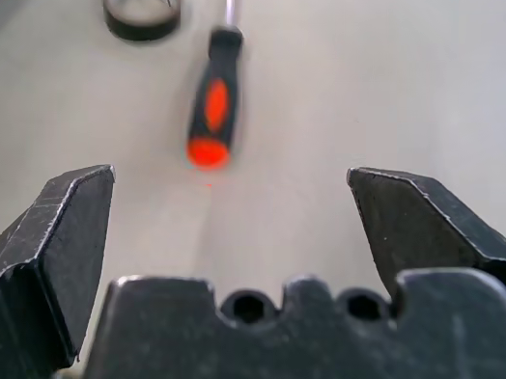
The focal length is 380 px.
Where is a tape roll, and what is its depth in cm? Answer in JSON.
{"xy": [135, 19], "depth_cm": 23.8}
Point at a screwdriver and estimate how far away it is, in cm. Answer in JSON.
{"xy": [214, 115], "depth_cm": 20.3}
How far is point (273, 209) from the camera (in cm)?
19.6
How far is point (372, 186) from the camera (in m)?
0.093
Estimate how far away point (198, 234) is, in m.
0.187
